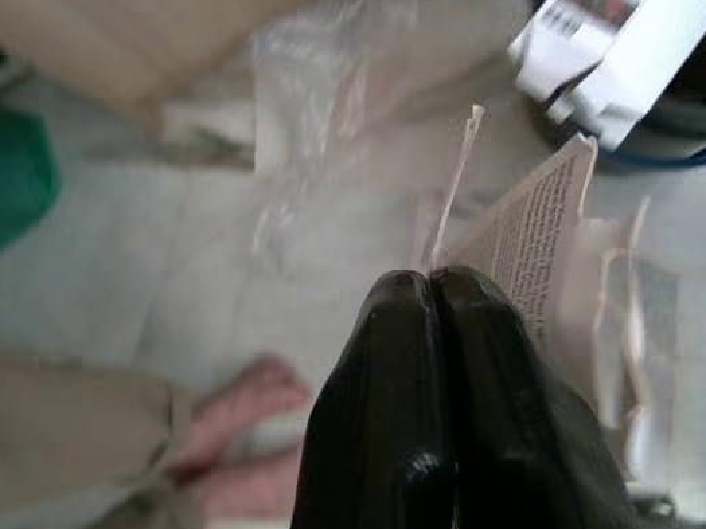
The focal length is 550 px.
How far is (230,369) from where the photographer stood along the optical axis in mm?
756

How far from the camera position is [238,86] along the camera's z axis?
0.81m

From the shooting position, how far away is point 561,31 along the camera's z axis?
1.254 feet

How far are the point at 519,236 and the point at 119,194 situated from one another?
85.8 cm

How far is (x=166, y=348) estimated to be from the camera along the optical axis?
81.0 cm

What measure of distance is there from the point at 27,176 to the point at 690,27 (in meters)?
0.91

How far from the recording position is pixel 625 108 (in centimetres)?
38.1

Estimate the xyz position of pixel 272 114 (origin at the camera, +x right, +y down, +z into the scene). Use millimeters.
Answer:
(-116, -217, 788)

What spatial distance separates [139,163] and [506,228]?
839 millimetres

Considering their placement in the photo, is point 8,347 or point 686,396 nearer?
point 686,396

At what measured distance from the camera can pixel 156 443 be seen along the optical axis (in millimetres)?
569

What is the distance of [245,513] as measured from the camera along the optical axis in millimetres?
656

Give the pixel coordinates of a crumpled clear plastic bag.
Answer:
(316, 74)

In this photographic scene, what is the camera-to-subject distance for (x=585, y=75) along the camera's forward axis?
380 millimetres

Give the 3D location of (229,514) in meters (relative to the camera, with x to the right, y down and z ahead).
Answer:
(-0.144, 0.293, 0.654)

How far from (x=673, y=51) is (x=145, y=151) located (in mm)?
736

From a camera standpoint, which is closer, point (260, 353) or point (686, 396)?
point (686, 396)

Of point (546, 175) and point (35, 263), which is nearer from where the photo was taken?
point (546, 175)
